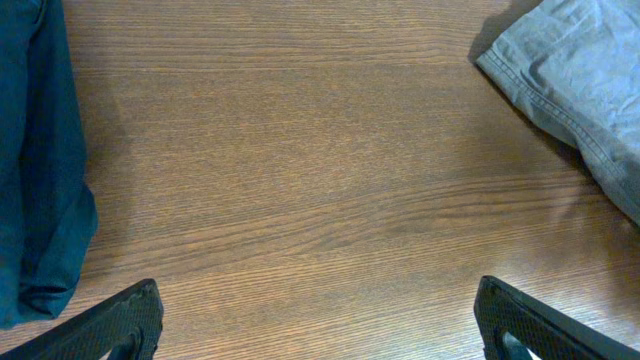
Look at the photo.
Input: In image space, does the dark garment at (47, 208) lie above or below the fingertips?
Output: above
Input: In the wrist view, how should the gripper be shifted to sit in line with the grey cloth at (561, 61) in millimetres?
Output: right: 259 and up: 35
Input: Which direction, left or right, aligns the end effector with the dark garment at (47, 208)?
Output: left
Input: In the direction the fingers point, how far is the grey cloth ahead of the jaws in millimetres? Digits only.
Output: 298
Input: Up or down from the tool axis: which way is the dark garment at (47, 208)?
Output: down
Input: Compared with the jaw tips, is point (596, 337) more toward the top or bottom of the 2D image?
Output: bottom
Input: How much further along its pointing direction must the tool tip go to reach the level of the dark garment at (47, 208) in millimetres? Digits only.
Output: 108
